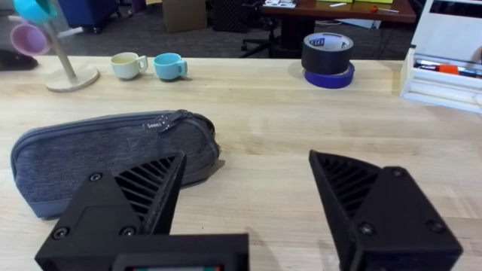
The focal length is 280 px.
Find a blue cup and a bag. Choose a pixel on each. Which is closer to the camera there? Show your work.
Blue cup: pixel (169, 65), depth ≈ 53.8 cm
Bag: pixel (61, 151), depth ≈ 30.1 cm
Depths: 30.1 < 53.8
Closer: bag
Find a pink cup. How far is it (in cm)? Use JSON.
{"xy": [28, 38], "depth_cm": 50.9}
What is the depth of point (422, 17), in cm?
51.6
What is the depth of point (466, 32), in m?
0.500
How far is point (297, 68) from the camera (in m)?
0.604
